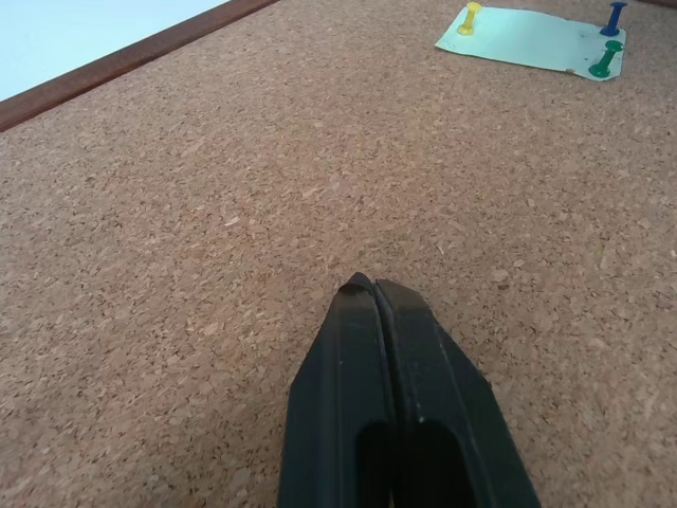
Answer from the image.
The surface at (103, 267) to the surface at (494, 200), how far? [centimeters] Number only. 11.4
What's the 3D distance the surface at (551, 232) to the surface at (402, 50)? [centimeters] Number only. 11.3
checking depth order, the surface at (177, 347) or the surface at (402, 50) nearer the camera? surface at (177, 347)
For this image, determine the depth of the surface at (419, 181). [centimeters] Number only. 13.2
